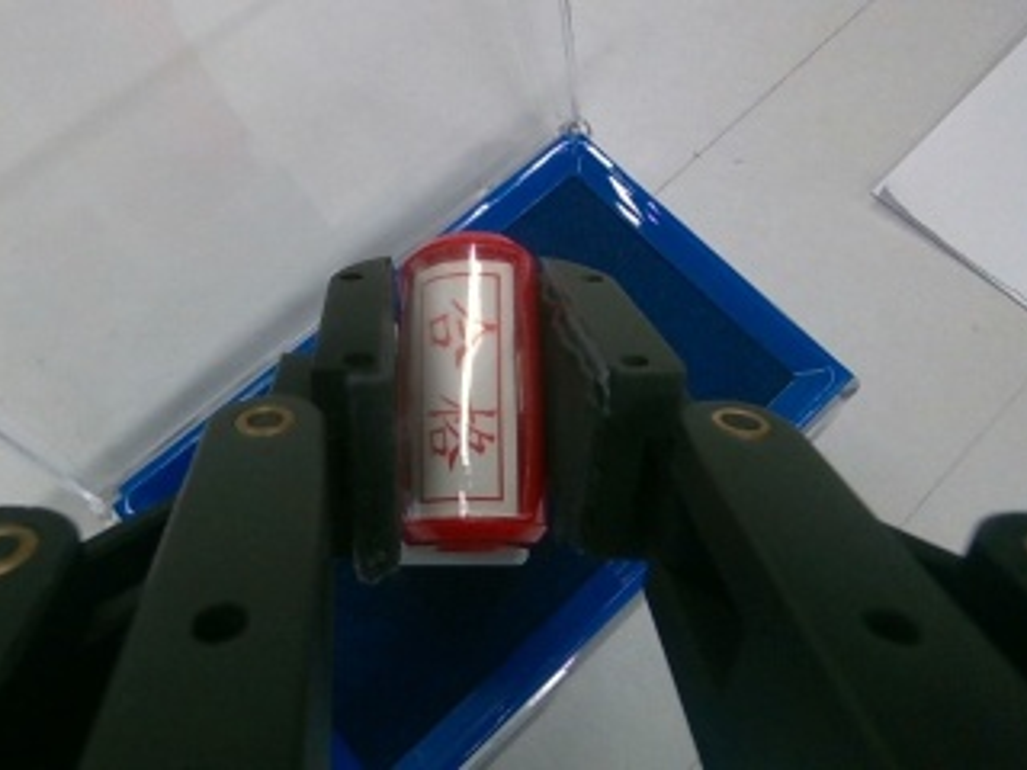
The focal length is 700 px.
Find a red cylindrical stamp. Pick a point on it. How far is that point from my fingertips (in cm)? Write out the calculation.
Where the fingertips would meet: at (448, 355), depth ≈ 10.8 cm
Red cylindrical stamp: at (470, 450), depth ≈ 9.8 cm
Ahead = object depth − fingertip depth = 9.8 − 10.8 = -1.0 cm
Right of the fingertips ≈ 0.3 cm
Down from the fingertips ≈ 1.4 cm
Distance = √(ahead² + right² + down²) = √((-1.0)² + 0.3² + 1.4²) = 1.7 cm
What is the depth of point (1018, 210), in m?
0.171
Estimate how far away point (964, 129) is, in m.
0.178
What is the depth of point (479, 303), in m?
0.103
